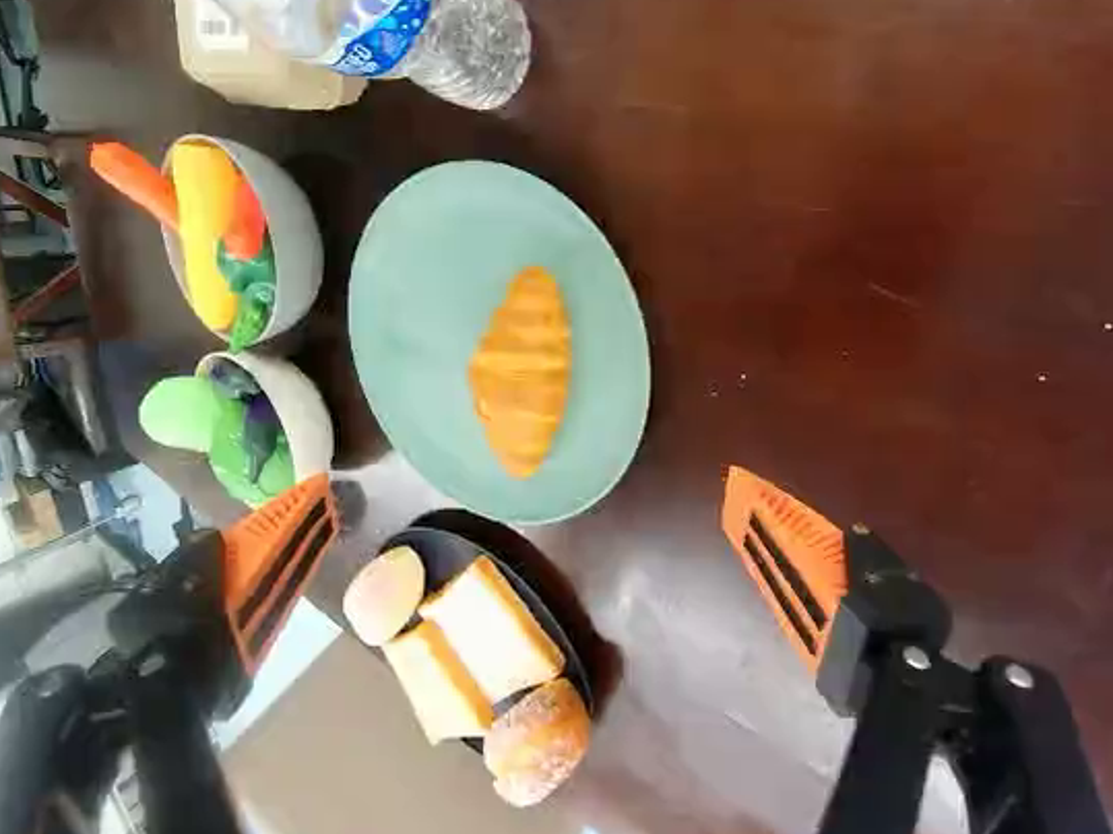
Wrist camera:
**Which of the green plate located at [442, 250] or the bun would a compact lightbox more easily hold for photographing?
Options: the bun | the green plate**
the bun

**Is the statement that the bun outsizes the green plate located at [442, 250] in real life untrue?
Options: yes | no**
yes

